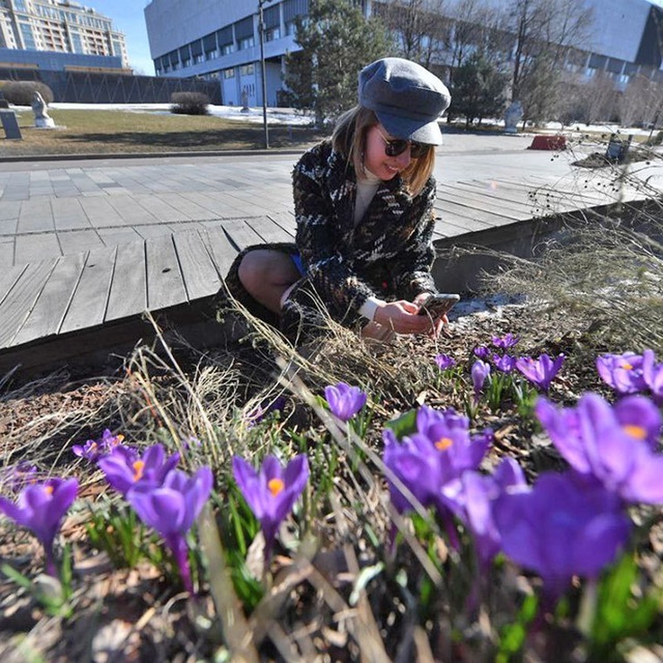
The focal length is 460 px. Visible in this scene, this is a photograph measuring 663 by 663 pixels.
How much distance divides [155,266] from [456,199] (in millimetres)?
2615

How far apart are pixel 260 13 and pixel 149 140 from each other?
5332 mm

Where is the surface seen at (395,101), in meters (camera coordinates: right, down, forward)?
(0.23, -0.84, 1.67)

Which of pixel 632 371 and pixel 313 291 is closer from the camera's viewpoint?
pixel 632 371

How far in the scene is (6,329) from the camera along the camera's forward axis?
6.37 ft

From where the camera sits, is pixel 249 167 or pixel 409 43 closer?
pixel 249 167

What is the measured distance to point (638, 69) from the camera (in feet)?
170

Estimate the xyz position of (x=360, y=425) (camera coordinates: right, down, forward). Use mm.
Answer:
(64, 207, 1005)

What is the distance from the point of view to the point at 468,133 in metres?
23.9

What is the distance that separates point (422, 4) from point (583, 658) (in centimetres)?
3441

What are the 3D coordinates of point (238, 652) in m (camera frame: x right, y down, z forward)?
(-0.10, 0.34, 0.49)

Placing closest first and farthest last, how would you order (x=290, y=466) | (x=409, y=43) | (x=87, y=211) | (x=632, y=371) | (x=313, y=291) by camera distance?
(x=290, y=466), (x=632, y=371), (x=313, y=291), (x=87, y=211), (x=409, y=43)

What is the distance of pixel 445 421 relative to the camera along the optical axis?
0.71 metres

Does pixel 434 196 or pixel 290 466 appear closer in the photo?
pixel 290 466

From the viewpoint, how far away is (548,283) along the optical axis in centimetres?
174

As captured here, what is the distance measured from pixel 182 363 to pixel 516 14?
37412 mm

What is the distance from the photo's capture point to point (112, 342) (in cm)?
208

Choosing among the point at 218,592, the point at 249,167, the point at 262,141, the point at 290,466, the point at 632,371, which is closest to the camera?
the point at 218,592

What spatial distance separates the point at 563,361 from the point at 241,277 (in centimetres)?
148

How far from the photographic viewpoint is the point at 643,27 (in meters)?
54.8

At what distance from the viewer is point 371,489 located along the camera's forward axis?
811 millimetres

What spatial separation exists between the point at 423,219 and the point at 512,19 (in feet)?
129

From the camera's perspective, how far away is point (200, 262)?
2.55 m
